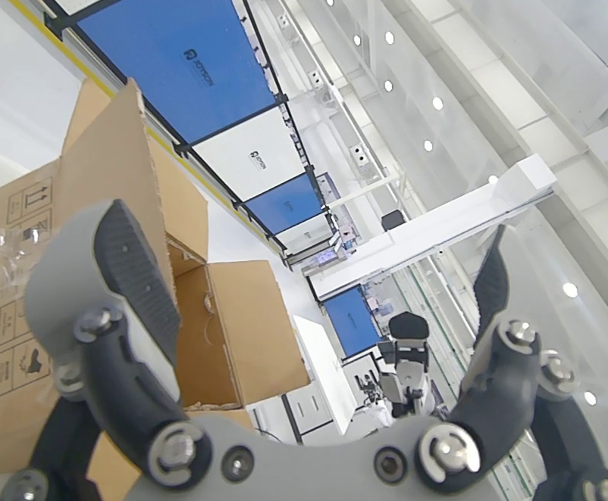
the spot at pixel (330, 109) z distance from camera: 664 cm.
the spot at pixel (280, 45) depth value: 644 cm.
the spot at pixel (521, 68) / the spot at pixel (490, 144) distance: 101 cm.
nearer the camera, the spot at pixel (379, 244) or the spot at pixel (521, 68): The spot at pixel (521, 68).
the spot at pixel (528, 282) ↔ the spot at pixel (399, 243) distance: 527 cm.
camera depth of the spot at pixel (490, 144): 469 cm.
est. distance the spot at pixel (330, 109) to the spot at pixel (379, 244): 296 cm.
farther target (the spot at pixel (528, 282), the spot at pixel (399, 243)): The spot at pixel (399, 243).
